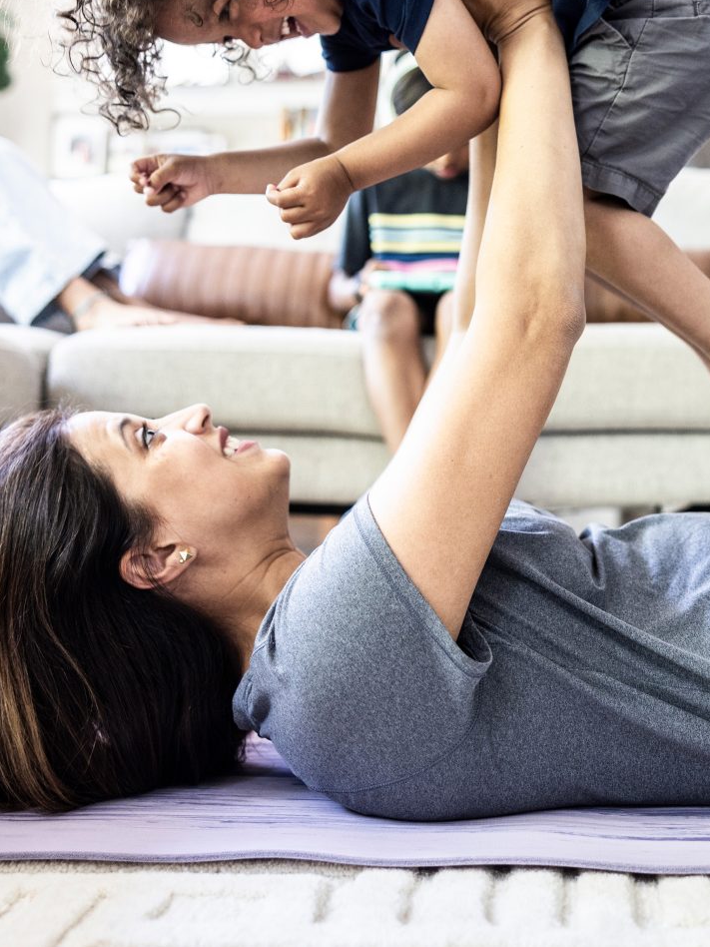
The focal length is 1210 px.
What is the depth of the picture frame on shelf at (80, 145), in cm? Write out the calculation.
Opposite edges: (77, 111), (77, 177)
Actual size ≈ 26.9 cm
Size in pixels = 177 - 111 = 66 px
Distance from the camera = focal length × actual size / size in pixels = 1210 × 26.9 / 66 = 493.2 cm
